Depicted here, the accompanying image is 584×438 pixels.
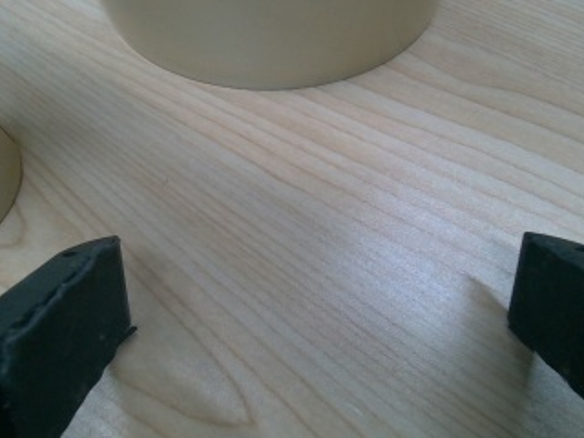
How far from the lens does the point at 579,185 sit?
116 millimetres

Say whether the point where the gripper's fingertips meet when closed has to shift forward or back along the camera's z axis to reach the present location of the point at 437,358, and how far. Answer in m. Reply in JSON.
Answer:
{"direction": "back", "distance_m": 0.019}

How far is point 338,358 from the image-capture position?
0.305 feet

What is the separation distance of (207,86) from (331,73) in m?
0.041

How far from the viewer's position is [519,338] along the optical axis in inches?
3.77

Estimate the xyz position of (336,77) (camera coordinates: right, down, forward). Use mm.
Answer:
(15, -47, 131)

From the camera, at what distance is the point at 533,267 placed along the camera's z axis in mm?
77

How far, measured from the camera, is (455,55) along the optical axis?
0.140 metres

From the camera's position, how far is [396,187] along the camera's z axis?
115 millimetres

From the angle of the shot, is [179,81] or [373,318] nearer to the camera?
[373,318]

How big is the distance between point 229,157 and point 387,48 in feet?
0.213

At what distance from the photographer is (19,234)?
105mm

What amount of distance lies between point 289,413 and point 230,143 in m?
0.076

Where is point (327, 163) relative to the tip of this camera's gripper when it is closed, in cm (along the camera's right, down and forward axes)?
(0.4, -2.3, 0.5)

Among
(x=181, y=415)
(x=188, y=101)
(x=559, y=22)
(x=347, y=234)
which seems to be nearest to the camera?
(x=181, y=415)

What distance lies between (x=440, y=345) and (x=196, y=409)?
0.191 ft

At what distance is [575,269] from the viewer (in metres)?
0.068

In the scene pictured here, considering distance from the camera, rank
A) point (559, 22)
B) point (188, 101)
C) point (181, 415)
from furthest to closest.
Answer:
point (559, 22) > point (188, 101) > point (181, 415)

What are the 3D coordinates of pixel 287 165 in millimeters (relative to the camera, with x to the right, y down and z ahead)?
(-1, -16, 117)

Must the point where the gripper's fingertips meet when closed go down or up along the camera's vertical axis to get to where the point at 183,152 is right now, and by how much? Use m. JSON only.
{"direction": "up", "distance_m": 0.026}

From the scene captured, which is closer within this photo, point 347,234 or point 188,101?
point 347,234

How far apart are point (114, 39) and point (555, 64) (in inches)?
6.15

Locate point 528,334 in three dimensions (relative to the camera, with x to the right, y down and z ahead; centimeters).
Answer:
(4.9, 2.4, 8.2)

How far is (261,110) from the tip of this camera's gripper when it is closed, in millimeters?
46

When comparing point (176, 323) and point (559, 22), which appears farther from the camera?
point (559, 22)

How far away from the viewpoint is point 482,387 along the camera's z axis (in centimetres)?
9.1

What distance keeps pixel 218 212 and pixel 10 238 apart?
5.6 cm
